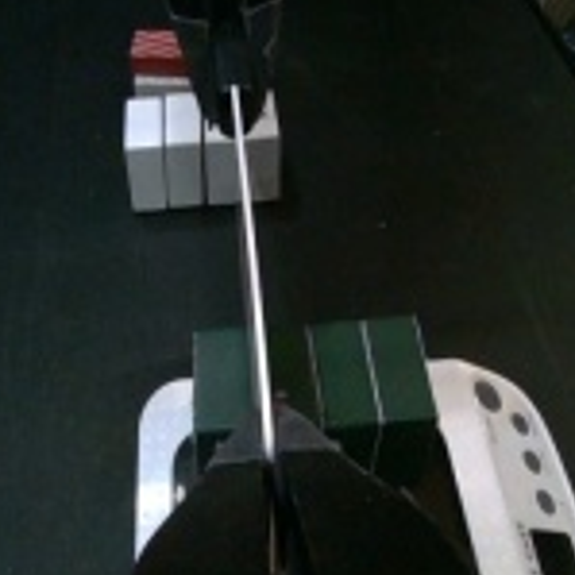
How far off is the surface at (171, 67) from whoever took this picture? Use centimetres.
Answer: 42 centimetres
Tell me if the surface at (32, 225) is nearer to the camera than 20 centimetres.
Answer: Nope
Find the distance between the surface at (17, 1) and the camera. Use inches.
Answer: 20 inches
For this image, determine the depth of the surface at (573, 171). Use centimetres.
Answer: 42 centimetres
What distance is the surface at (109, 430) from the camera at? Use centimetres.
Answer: 28 centimetres
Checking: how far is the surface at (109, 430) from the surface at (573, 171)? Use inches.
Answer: 13 inches
